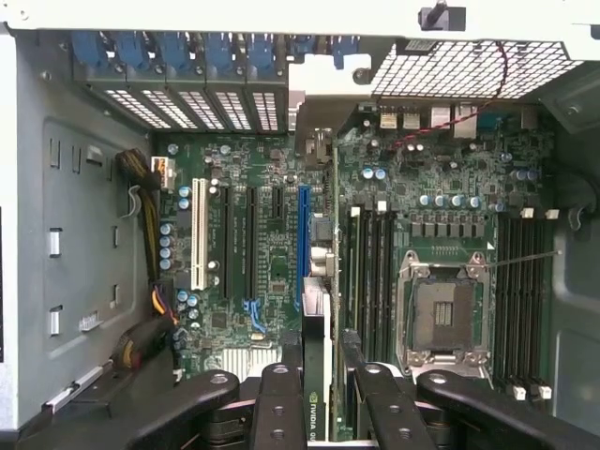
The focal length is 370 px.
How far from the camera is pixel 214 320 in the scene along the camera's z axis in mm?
294

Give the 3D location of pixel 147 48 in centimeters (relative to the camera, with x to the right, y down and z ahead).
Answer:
(-7.4, -8.9, 17.9)

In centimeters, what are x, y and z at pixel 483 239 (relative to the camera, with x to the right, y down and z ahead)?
(15.1, 0.8, 30.0)

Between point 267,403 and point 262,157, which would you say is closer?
point 267,403

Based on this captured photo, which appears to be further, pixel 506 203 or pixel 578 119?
pixel 506 203

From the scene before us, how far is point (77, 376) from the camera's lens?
19.4 centimetres

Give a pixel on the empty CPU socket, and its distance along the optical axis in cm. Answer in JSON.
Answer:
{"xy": [441, 314], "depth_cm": 30.0}

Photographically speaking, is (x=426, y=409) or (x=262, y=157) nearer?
(x=426, y=409)

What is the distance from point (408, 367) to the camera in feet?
0.97

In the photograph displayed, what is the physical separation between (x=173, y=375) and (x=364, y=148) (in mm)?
234

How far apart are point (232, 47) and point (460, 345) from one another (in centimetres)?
27.4

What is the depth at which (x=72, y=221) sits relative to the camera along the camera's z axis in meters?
0.19

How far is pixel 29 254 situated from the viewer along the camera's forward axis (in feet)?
0.52

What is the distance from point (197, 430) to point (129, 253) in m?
0.20

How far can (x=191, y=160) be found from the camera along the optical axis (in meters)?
0.29

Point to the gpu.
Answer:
[318,323]

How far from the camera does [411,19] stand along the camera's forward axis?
0.485 ft

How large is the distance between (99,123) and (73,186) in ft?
0.15

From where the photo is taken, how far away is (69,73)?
7.22 inches
